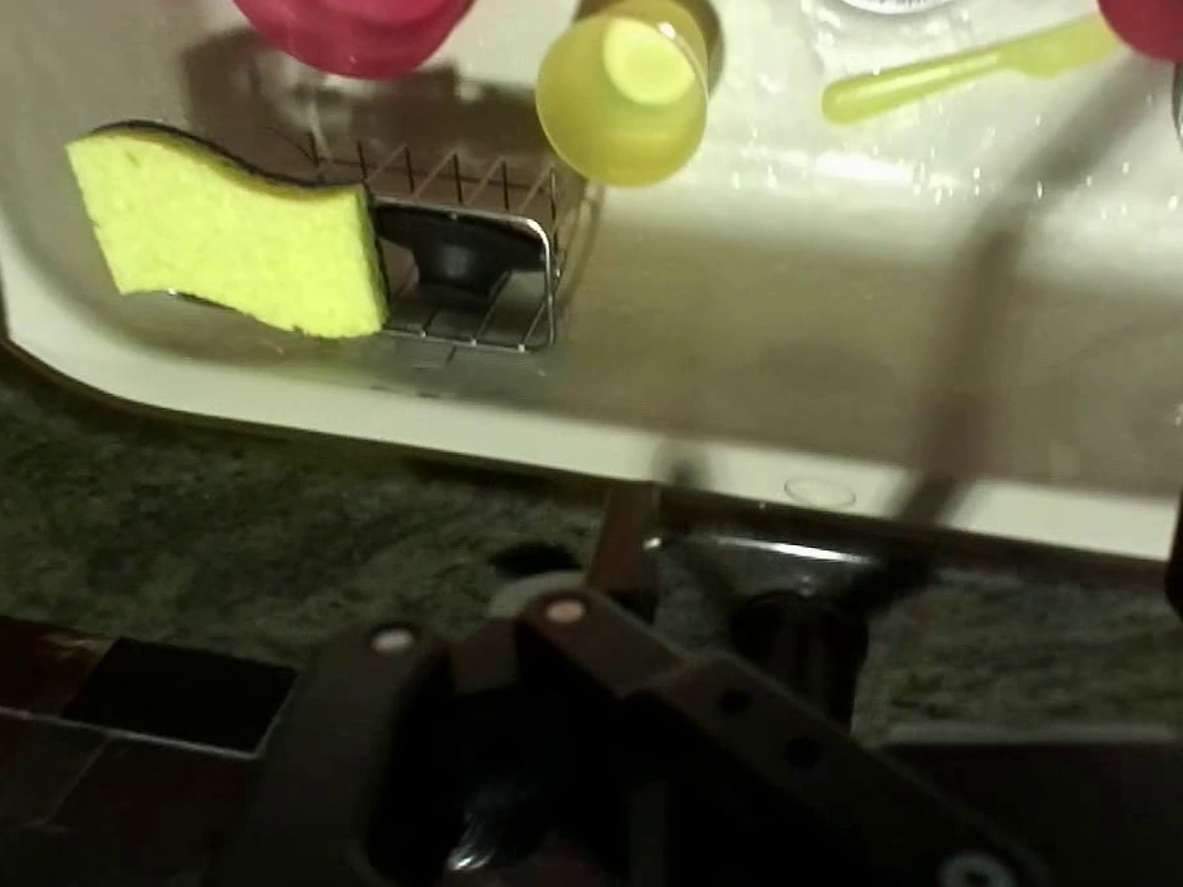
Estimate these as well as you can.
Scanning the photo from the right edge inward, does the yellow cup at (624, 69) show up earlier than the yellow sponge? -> yes
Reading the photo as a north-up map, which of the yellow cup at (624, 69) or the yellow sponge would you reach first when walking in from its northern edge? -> the yellow cup
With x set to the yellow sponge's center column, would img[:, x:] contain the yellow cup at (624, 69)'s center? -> yes
